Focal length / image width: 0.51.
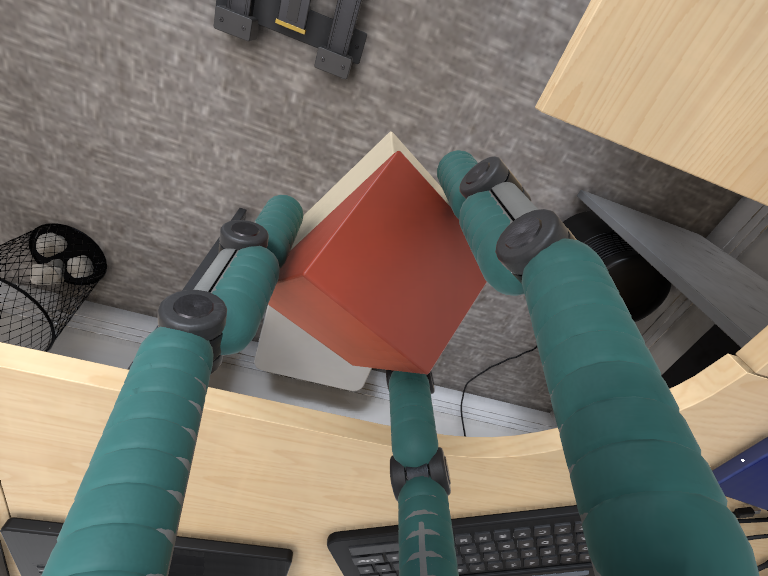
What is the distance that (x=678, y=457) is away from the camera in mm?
46

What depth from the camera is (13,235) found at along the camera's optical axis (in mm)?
1093

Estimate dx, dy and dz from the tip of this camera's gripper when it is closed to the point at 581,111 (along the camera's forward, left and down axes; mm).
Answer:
(171, -165, -131)

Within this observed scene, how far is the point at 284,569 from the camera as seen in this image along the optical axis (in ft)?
1.73

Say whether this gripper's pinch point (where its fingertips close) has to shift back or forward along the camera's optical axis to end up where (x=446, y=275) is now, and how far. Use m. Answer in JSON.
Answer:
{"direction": "back", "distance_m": 0.024}

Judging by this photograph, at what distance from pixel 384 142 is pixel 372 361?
90 millimetres

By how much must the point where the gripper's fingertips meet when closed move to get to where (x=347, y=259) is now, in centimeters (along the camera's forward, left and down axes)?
(-4.2, 1.0, 0.7)

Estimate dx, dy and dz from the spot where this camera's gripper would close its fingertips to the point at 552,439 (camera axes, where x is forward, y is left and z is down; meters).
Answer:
(0.262, -0.179, 0.175)

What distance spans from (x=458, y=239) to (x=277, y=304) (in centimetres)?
7.2

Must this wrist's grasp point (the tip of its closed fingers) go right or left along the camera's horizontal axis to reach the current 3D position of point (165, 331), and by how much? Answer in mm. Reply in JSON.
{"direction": "left", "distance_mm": 47}

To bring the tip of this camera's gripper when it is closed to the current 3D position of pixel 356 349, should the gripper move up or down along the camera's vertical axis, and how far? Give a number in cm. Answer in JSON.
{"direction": "down", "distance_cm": 4.0}

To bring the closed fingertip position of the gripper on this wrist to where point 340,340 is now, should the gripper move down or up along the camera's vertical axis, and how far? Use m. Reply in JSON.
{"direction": "down", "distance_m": 0.036}

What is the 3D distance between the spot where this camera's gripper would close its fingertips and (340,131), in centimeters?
87.1

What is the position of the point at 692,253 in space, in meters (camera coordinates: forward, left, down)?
(0.889, -0.675, -0.075)

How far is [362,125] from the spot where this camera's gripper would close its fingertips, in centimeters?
86.5

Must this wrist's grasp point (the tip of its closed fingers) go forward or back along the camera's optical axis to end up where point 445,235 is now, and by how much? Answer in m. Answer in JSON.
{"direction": "back", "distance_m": 0.026}

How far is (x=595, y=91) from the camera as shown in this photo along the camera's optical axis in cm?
32.9

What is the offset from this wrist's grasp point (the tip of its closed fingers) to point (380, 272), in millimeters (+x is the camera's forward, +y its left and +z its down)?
(-36, 0, 11)

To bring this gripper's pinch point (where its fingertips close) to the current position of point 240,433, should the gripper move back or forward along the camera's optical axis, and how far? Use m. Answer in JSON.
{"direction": "forward", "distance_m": 0.229}

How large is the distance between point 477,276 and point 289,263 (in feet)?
0.22
